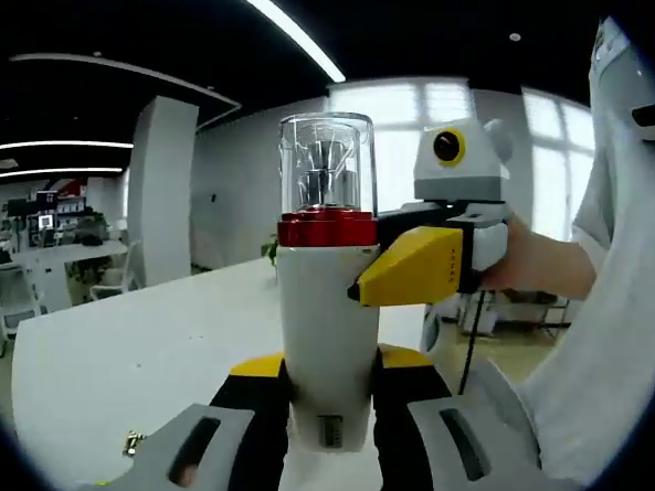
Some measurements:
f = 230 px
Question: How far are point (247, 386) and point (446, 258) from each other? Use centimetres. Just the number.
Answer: 9

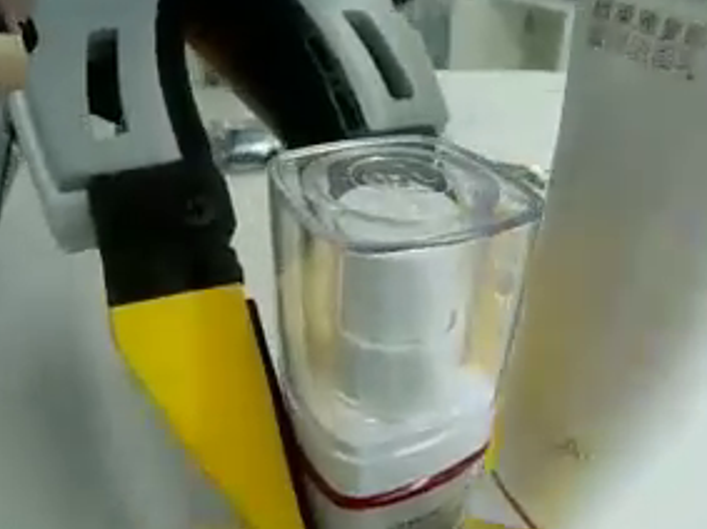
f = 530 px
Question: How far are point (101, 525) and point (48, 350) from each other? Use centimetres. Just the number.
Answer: 10

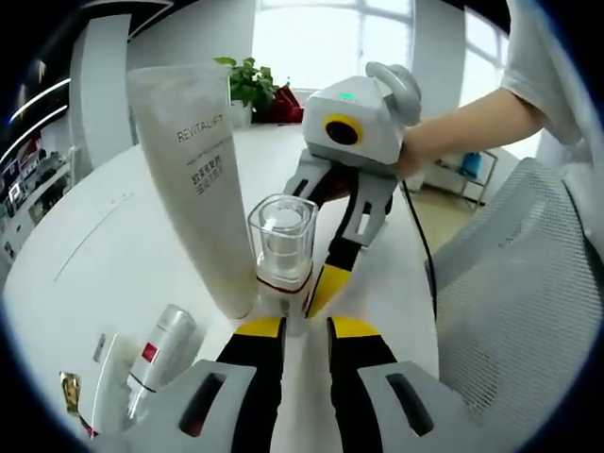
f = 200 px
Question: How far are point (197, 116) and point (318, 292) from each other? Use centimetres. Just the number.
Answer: 13

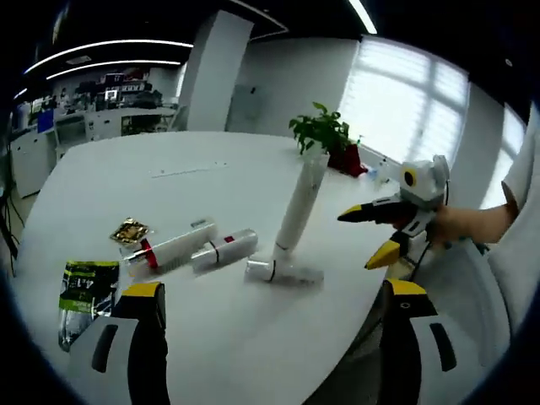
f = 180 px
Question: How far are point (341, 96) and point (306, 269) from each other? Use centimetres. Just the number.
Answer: 264

